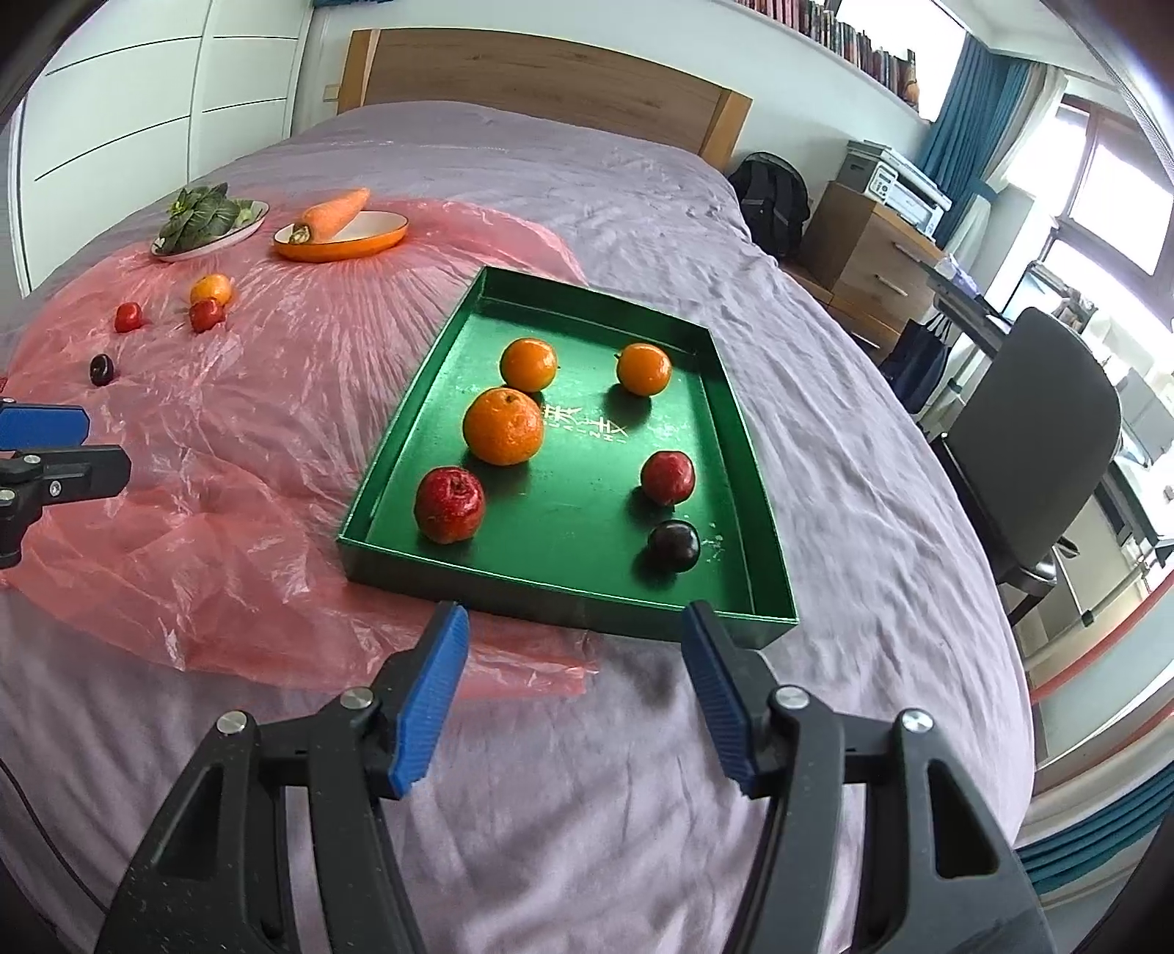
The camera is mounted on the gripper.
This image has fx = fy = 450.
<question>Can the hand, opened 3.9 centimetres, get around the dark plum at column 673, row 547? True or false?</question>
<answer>true</answer>
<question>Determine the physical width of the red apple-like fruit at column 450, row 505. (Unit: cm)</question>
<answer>3.4 centimetres</answer>
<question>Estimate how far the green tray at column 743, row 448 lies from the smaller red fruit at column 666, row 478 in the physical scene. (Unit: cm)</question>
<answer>7.9 centimetres</answer>
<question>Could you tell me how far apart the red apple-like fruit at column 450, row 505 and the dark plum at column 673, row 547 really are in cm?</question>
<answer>11.4 centimetres</answer>
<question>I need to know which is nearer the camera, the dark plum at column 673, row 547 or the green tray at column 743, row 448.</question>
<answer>the dark plum</answer>
